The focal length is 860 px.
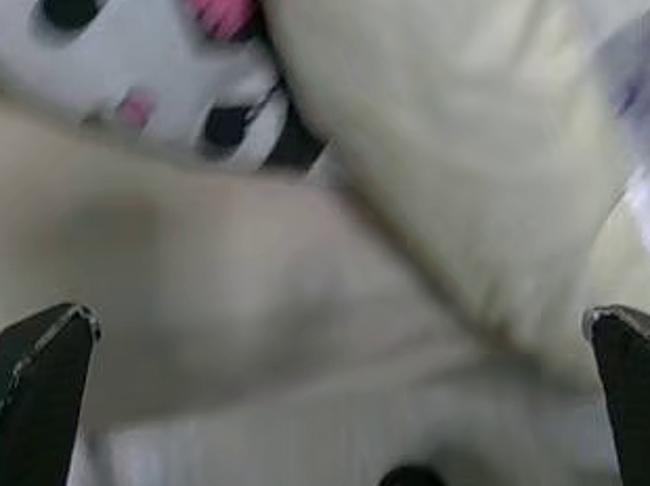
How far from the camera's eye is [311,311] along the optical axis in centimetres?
29.9

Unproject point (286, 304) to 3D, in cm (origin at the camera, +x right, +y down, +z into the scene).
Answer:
(-1.4, 2.1, 29.3)

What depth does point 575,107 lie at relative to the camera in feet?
0.715

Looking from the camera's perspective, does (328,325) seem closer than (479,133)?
No

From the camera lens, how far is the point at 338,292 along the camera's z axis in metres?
0.298

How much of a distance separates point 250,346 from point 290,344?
0.015m

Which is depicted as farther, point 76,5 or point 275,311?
point 275,311

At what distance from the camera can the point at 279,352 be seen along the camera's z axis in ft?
1.017

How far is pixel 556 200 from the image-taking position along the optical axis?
23.5cm

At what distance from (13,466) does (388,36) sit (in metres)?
0.162

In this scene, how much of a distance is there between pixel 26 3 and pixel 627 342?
0.174 meters

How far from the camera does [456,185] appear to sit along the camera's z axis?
24.6 cm

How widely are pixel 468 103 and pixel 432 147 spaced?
21mm

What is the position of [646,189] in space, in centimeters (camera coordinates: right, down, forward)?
(8.8, -1.5, 23.8)

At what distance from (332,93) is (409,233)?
0.060 metres

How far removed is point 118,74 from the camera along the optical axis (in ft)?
0.780

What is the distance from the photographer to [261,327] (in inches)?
11.68

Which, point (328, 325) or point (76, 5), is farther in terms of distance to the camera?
point (328, 325)

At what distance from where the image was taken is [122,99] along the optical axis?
0.805 ft

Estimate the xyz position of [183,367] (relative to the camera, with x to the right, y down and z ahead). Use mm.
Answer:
(-50, 43, 297)

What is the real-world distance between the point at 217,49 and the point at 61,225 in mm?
77
